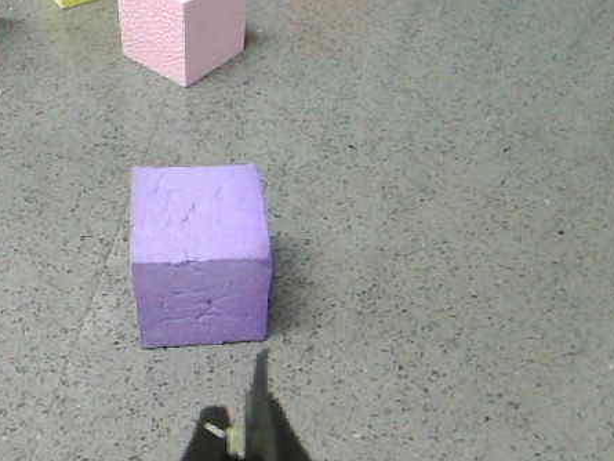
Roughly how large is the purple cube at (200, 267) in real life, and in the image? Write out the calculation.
Physical span ≈ 8.0 cm
Edges: (198, 167), (203, 342)
Span in pixels = √((203 − 198)² + (342 − 167)²) = 175 px
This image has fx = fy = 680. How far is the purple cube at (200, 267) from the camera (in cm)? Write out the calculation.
Distance = focal length × physical span ÷ span in pixels = 680 × 8.0 ÷ 175 = 31.1 cm
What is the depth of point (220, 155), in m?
0.411
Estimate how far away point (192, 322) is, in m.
0.303
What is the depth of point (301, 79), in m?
0.467
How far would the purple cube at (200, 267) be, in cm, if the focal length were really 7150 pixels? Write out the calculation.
Distance = focal length × physical span ÷ span in pixels = 7150 × 8.0 ÷ 175 = 326.9 cm
